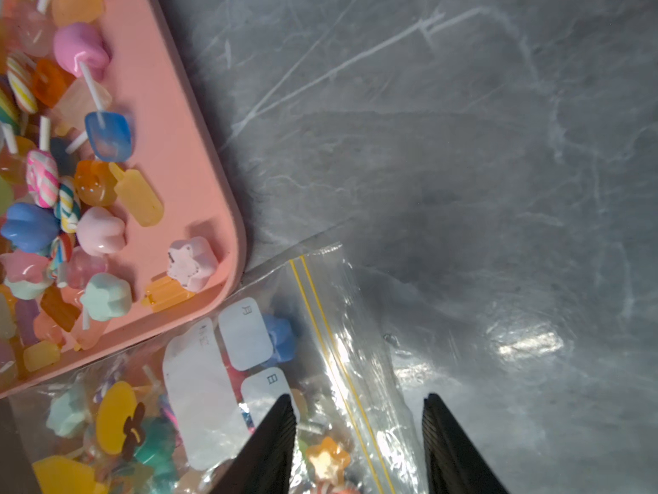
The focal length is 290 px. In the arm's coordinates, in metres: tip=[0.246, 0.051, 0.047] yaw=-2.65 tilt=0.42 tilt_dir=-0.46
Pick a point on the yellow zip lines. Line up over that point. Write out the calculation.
Yellow zip lines: pixel (332, 352)
Where the gripper would land: (381, 354)
Gap right in the picture ≈ -0.024 m
Gap up in the picture ≈ -0.002 m
Picture right, in the arm's axes = (cos(yaw), sin(yaw)) = (cos(-2.65), sin(-2.65)) = (-0.882, -0.472)
Picture up, in the arm's axes = (-sin(yaw), cos(yaw)) = (0.472, -0.882)
Move = gap right * picture right + gap up * picture up = -0.024 * (-0.882, -0.472) + (-0.002) * (0.472, -0.882) = (0.020, 0.013) m
New position = tip + move = (0.246, 0.051) + (0.020, 0.013) = (0.266, 0.064) m
Length of the move = sqrt(0.020^2 + 0.013^2) = 0.024 m
Lined up before moving (within 0.02 m)? 0.024 >= 0.02, so no
